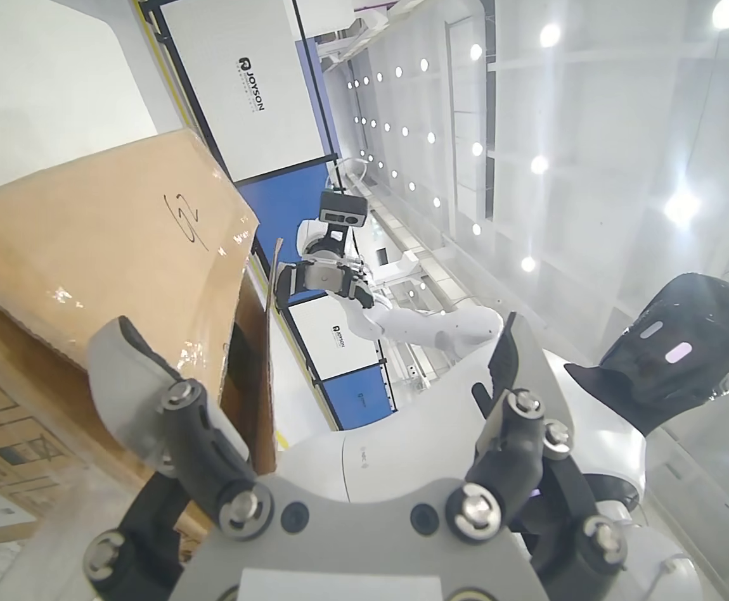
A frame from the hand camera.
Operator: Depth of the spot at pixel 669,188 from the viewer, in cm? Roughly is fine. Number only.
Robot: 320
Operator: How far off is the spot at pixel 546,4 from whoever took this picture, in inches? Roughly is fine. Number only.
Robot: 133
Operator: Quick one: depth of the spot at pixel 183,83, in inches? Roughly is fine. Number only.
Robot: 90
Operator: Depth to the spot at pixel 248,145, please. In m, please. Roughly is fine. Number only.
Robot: 2.60
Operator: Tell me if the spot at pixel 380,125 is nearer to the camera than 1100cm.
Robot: Yes.
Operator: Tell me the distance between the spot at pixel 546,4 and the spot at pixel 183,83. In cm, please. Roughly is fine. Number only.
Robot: 422
